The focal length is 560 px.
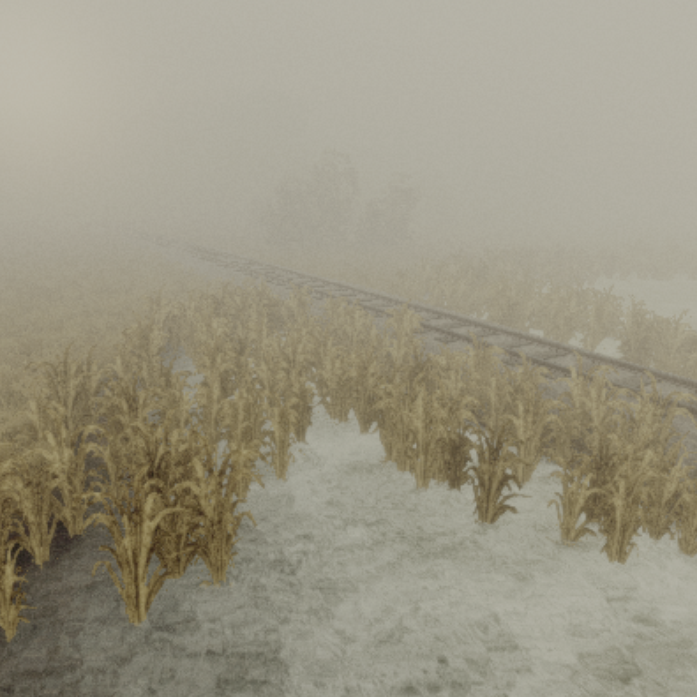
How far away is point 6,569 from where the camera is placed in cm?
600

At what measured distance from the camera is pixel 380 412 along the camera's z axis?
11.0m

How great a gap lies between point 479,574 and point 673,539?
9.07 feet

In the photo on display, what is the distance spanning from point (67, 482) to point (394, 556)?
4620mm

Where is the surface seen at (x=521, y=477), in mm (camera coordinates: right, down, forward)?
(2966, 2205, 9849)

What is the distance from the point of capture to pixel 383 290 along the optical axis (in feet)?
85.9

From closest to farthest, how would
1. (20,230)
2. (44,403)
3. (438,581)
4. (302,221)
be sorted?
(438,581), (44,403), (302,221), (20,230)

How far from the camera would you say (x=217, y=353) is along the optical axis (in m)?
12.6

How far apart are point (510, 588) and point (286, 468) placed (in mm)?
3985

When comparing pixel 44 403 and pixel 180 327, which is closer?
pixel 44 403

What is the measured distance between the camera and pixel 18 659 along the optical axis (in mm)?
6069

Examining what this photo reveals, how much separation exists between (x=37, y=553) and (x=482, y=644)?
18.9ft

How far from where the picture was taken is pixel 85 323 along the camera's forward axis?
18436mm

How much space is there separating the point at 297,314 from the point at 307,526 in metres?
9.75

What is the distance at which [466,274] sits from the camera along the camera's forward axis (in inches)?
941

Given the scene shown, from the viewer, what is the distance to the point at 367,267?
3276 cm

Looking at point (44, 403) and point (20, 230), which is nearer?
point (44, 403)

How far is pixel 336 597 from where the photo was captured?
284 inches

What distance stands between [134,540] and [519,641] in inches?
178

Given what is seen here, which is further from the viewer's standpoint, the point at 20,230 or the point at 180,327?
the point at 20,230

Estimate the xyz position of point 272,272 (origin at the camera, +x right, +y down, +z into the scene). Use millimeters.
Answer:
(-3878, -3884, 28553)

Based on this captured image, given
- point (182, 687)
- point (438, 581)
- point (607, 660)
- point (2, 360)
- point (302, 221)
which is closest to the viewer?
point (182, 687)
